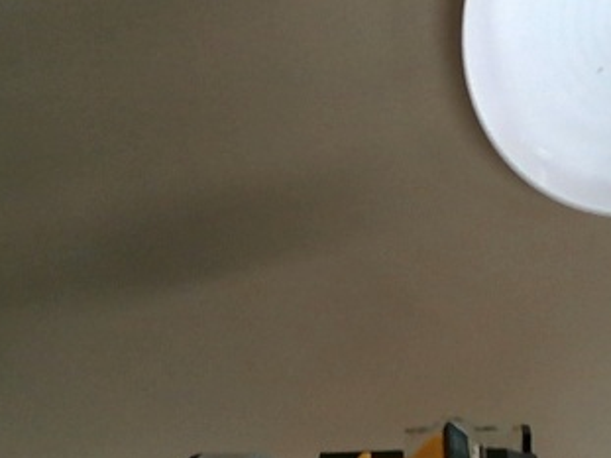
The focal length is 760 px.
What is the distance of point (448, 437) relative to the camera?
0.143 m

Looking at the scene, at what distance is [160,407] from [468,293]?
0.174 m

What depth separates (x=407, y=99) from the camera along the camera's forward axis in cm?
34.0

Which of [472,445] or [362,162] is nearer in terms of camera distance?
[472,445]

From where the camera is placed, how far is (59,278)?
1.252 ft

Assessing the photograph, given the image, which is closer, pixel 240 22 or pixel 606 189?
pixel 240 22

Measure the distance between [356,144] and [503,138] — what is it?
0.221 feet

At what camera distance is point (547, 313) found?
1.295ft

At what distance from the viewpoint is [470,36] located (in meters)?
0.312

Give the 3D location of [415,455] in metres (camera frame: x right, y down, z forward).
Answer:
(0.021, 0.043, 0.142)

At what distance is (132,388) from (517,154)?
23.1cm

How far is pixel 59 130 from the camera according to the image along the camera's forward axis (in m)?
0.347

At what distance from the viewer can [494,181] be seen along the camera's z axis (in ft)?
1.177

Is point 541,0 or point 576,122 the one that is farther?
point 576,122

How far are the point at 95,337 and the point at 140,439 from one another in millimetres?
69

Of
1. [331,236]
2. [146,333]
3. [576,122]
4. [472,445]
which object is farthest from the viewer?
[146,333]

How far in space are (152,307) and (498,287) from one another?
17.5 cm

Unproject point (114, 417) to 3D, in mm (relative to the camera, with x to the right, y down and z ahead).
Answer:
(-99, 100, 421)

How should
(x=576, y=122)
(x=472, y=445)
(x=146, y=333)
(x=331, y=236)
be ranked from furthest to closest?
(x=146, y=333) → (x=331, y=236) → (x=576, y=122) → (x=472, y=445)

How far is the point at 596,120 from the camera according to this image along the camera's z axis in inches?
13.43

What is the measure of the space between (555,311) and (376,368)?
101mm

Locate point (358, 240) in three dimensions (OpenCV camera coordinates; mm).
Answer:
(27, 6, 373)

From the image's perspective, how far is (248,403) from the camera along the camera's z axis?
0.419 meters
